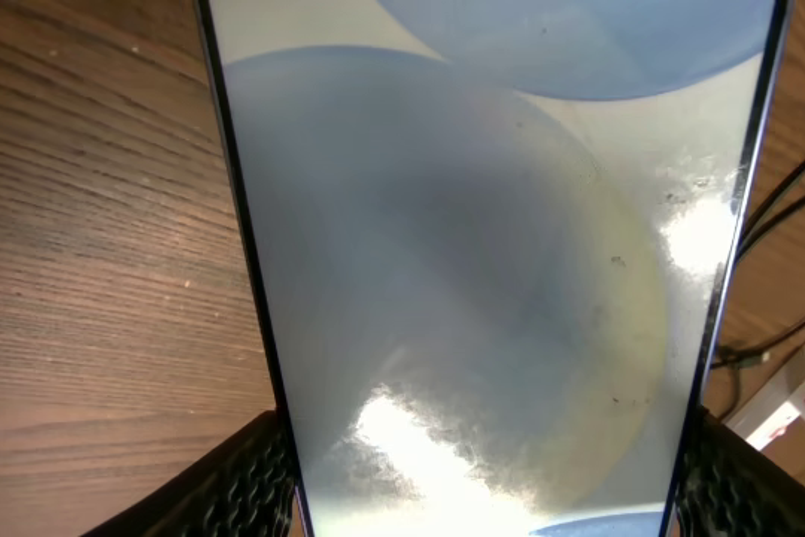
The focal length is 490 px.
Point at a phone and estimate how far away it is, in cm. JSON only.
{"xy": [489, 151], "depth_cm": 7.0}
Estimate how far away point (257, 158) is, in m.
0.07
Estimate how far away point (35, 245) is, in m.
0.16
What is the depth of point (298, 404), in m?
0.09
